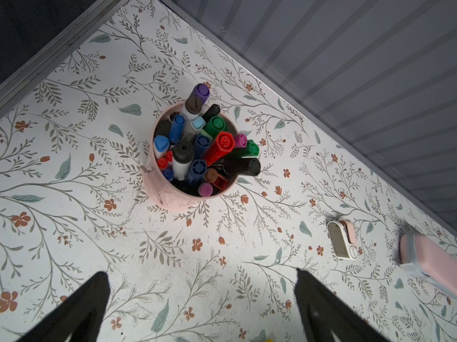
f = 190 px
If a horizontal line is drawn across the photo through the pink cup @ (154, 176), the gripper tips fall below it.
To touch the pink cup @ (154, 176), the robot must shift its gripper 42 millimeters to the left, 5 millimeters up and 91 millimeters forward.
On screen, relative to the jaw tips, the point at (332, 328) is lower.
